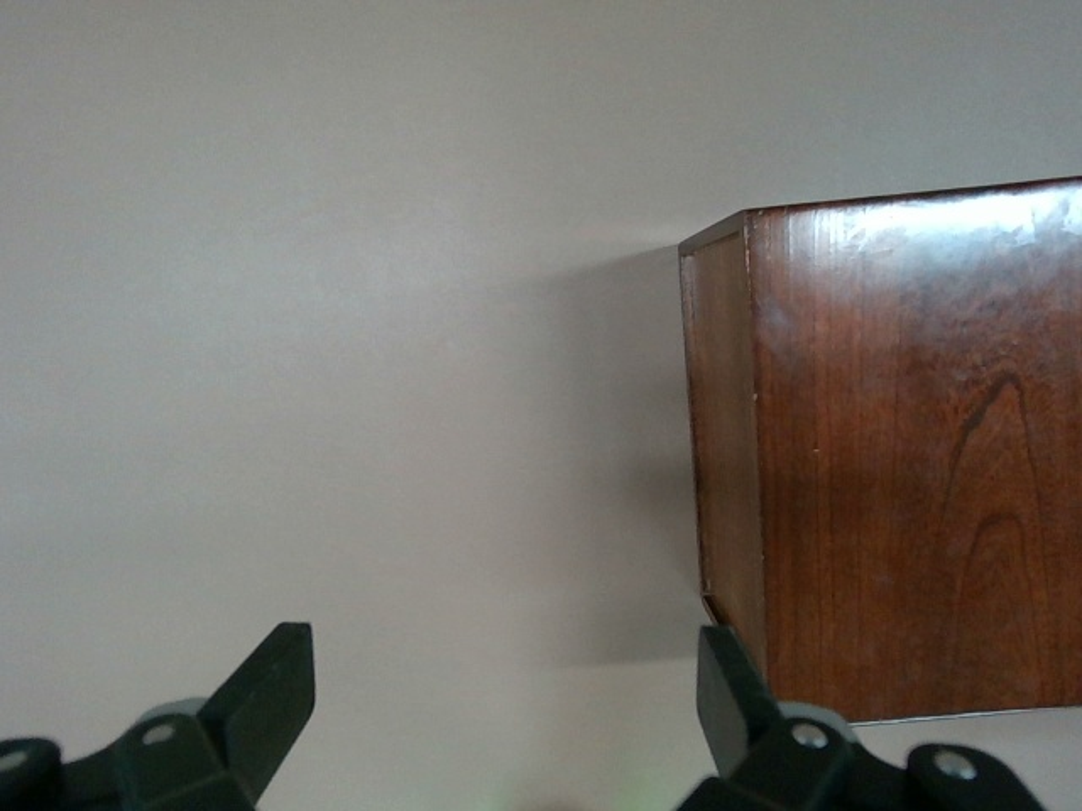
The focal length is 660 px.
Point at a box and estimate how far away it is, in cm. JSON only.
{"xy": [913, 458], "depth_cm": 40.8}
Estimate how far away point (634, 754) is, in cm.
67.3
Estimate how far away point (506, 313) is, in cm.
60.7
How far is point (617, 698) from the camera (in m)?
0.663
